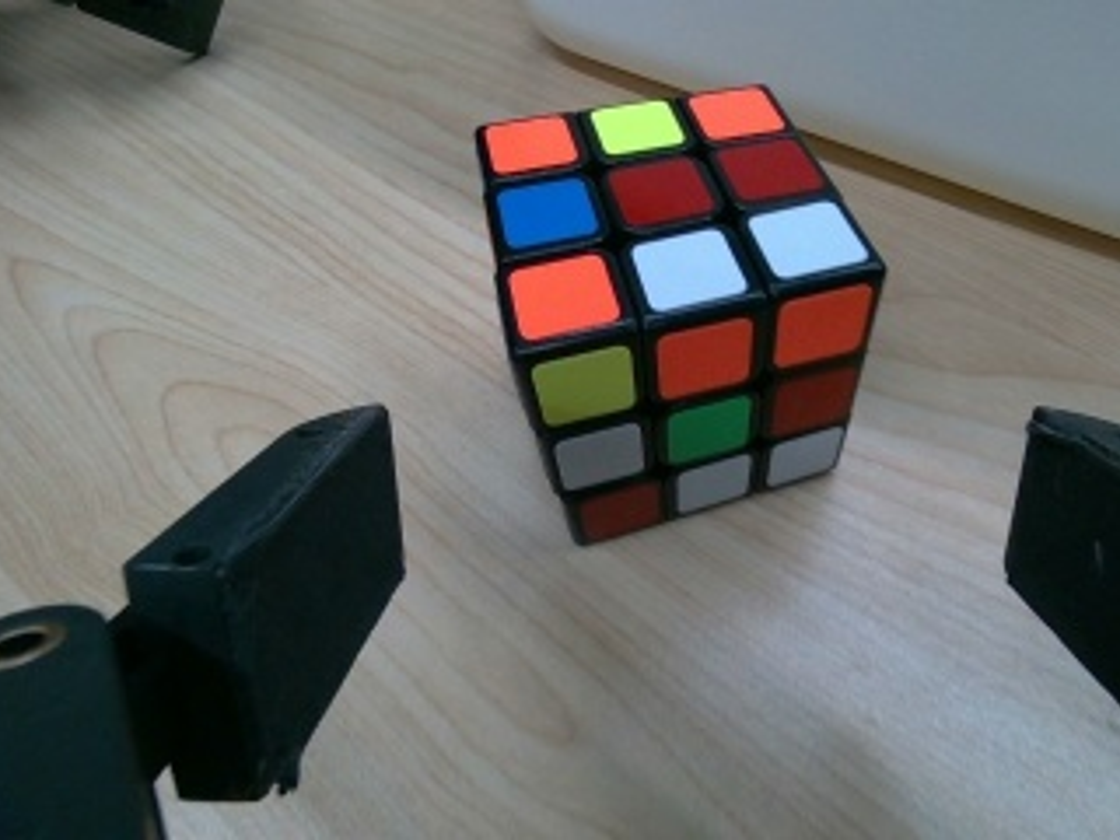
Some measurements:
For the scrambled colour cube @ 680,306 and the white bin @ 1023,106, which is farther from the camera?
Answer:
The white bin.
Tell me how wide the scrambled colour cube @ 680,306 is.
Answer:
Approx. 0.055 m.
